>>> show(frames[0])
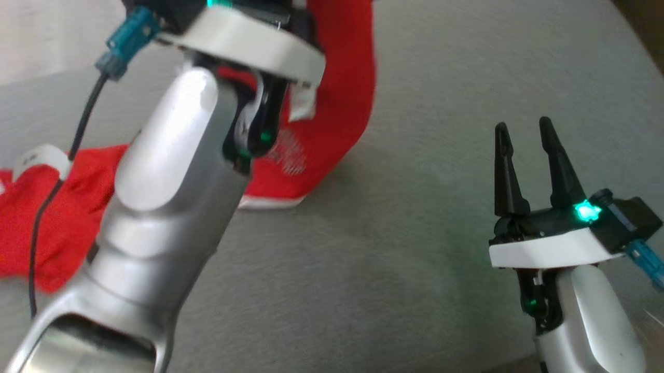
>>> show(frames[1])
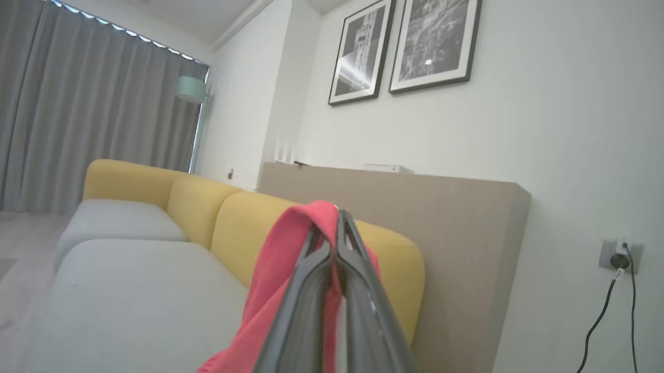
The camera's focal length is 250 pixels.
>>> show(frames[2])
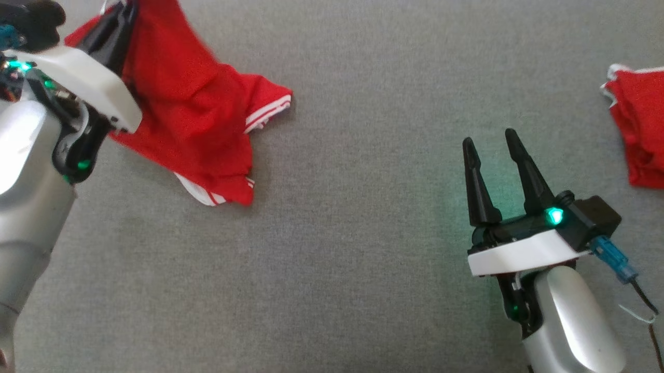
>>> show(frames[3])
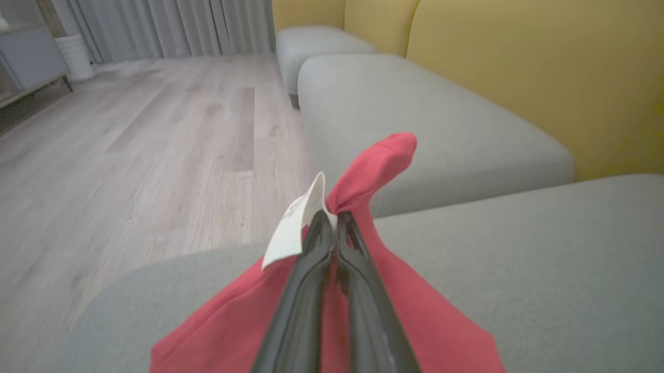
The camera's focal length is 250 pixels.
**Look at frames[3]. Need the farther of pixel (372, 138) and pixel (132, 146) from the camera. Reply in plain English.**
My answer is pixel (132, 146).

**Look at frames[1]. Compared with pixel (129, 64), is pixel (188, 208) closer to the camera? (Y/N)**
Y.

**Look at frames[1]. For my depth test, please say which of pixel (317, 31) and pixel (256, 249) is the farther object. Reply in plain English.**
I think pixel (317, 31).

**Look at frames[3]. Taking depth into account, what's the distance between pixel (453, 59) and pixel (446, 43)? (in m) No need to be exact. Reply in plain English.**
approx 0.1 meters

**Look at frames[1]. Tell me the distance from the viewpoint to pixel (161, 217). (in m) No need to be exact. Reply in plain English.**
Pixel (161, 217) sits about 1.7 meters away.

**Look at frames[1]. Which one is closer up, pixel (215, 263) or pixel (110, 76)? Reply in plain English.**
Pixel (215, 263), I think.

